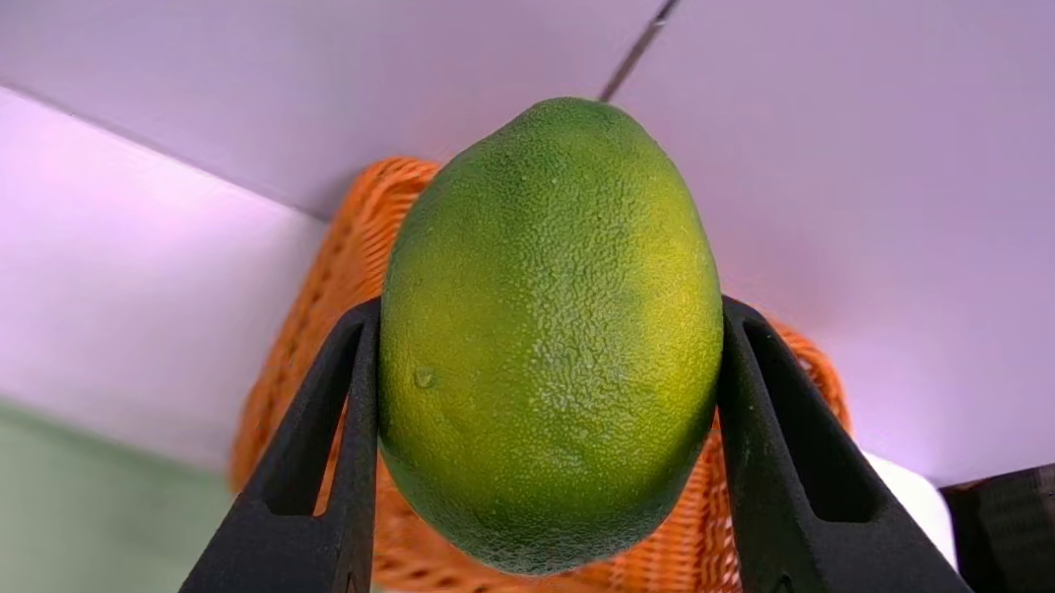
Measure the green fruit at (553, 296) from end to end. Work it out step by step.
Real span ≈ 8.3 cm
Edge pixels: (538, 573), (564, 98)
Apparent span = √((564 - 538)² + (573 - 98)²) = 476 px
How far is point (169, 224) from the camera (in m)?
0.358
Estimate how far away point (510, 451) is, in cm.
9.6
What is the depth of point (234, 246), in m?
0.367
